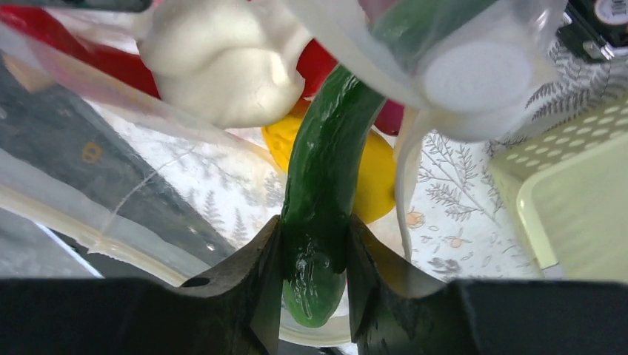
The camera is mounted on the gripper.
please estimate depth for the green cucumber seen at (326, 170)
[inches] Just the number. 4.3
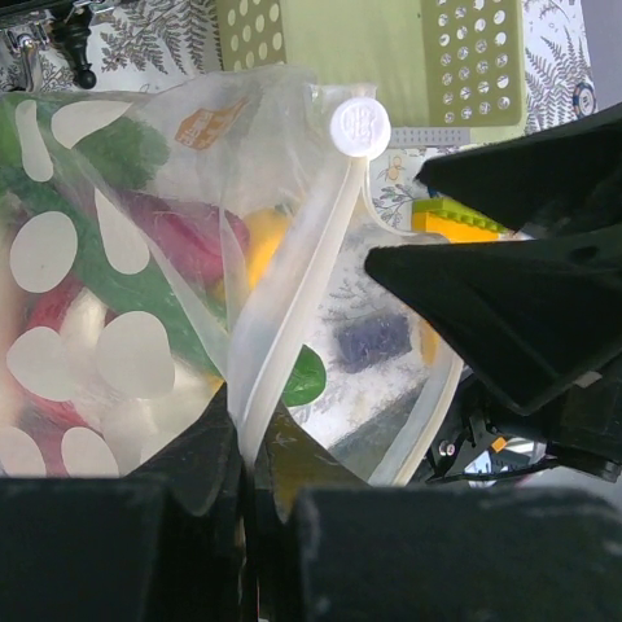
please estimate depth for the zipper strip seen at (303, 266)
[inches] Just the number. 4.8
